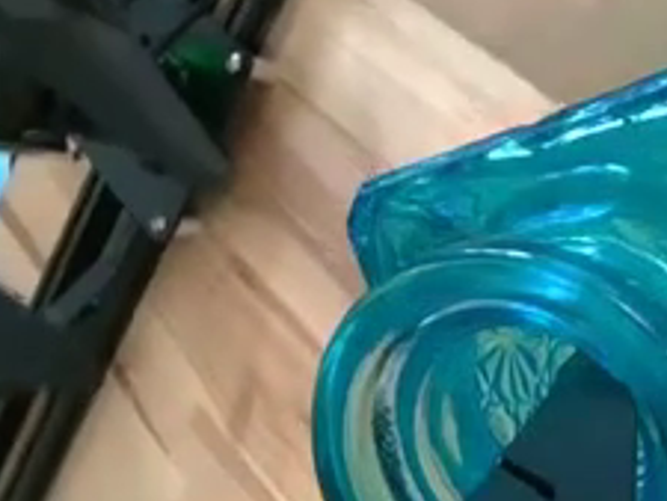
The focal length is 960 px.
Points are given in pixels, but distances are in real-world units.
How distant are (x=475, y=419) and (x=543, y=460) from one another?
0.113ft

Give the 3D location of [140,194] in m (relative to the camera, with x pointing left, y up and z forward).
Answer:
(0.108, 0.034, 0.609)

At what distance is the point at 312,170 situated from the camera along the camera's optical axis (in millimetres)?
546

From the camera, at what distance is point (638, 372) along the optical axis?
88mm

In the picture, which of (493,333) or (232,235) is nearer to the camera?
(493,333)

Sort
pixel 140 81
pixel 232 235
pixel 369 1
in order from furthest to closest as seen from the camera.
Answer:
pixel 232 235 > pixel 369 1 > pixel 140 81

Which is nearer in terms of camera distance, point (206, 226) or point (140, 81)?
point (140, 81)

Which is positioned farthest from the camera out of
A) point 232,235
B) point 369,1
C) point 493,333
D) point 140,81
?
point 232,235

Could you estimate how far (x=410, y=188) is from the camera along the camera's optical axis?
0.127m

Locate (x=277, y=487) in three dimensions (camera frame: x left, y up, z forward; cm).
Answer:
(2.7, -12.8, 55.0)

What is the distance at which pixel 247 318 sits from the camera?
1.891ft

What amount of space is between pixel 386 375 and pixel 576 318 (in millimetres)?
25

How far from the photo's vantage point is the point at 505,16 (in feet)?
0.892

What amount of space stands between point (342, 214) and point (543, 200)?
41.1cm

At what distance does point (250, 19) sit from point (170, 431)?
0.249 m

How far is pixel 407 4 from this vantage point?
0.503 m

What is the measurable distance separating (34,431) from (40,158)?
0.189 metres

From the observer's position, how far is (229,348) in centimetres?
58.5

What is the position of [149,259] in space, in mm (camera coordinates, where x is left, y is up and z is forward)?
(107, -5, 636)

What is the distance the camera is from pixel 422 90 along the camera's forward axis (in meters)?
0.491

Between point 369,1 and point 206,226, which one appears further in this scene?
point 206,226

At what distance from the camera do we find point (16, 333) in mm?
188

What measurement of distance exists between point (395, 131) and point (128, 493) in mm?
296
